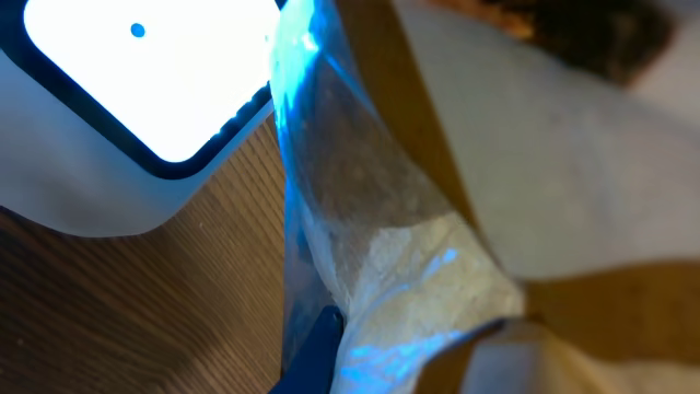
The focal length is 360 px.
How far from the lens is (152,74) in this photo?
0.379 feet

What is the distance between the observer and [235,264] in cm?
24.8

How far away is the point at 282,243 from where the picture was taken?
0.293m

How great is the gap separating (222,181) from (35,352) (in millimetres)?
124

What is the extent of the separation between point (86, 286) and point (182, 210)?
0.060 m

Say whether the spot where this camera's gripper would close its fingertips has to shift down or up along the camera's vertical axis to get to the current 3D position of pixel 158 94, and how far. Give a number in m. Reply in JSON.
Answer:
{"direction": "up", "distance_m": 0.069}

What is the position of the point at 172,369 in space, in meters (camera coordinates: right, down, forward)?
(-0.103, 0.102, 0.207)

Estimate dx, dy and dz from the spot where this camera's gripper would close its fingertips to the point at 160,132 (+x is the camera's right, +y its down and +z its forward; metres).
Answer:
(-0.065, -0.057, 0.028)

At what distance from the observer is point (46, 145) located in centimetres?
10.4

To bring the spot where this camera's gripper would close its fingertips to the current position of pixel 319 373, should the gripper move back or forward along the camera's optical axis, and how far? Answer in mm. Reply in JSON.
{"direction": "back", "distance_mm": 35}

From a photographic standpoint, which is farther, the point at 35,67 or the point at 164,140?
the point at 164,140

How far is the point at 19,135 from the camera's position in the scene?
10.0 centimetres

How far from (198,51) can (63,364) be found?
15.0cm

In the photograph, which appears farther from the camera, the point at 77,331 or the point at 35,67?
the point at 77,331

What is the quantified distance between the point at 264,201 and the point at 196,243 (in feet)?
0.214

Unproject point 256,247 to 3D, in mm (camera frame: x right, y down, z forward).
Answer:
(-68, 39, 265)

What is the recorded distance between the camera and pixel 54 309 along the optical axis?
0.152 m

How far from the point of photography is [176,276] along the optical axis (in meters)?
0.207

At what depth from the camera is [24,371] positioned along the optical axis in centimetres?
14.4

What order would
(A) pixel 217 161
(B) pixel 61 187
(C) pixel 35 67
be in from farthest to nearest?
(A) pixel 217 161 > (B) pixel 61 187 > (C) pixel 35 67

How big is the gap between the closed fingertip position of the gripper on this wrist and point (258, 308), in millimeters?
196

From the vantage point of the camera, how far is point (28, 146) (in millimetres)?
103

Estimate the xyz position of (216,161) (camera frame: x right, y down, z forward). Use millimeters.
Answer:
(-52, -14, 141)

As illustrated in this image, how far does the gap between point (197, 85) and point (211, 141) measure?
0.070 ft

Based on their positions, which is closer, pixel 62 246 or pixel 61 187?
pixel 61 187

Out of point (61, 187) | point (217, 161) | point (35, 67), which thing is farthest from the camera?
point (217, 161)

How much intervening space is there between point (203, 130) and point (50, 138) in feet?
0.151
